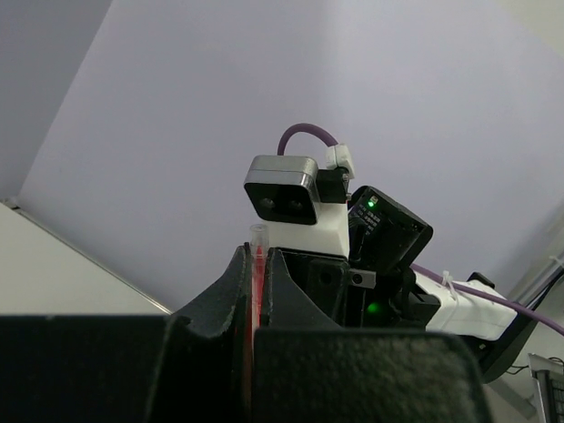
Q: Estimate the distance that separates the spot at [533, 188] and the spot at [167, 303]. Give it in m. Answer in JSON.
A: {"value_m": 0.822}
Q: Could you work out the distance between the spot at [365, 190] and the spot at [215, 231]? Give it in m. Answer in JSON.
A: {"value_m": 0.536}
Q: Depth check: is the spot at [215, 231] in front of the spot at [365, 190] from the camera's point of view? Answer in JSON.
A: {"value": false}
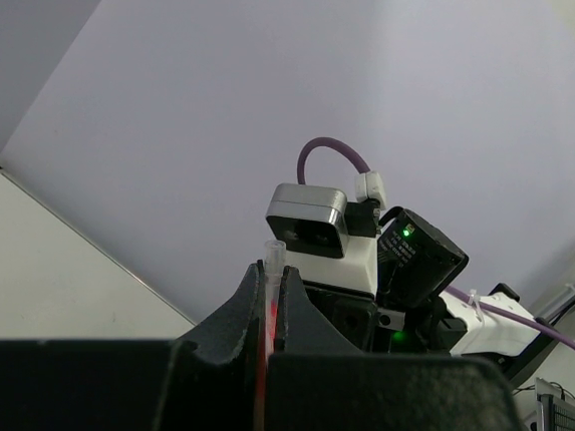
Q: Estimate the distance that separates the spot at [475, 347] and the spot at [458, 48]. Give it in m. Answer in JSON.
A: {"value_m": 0.539}
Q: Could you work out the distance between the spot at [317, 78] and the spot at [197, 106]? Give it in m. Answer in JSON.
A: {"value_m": 0.227}
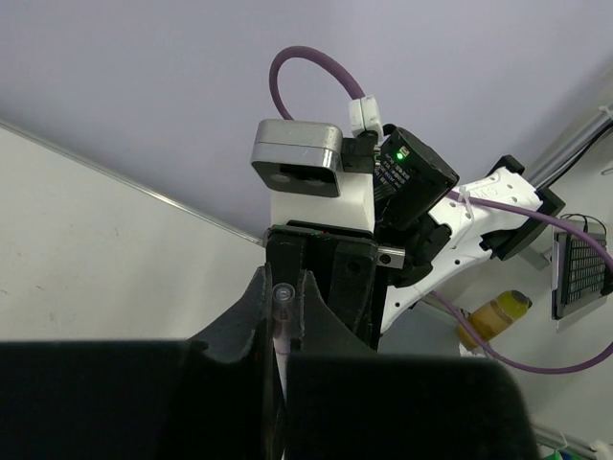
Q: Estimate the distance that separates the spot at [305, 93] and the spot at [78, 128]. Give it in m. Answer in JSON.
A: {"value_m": 0.432}
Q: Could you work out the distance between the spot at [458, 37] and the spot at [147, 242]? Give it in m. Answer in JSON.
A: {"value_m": 0.611}
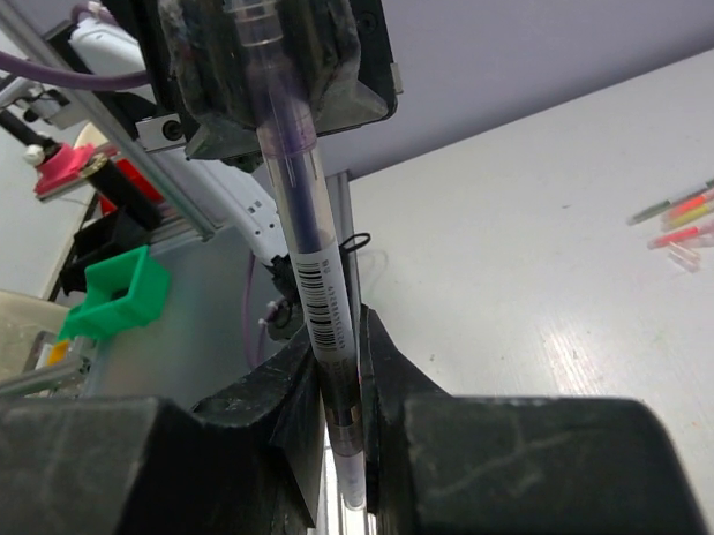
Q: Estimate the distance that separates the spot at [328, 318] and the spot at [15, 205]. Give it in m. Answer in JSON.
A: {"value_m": 2.988}
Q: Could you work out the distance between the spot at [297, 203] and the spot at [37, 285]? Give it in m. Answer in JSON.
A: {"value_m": 2.896}
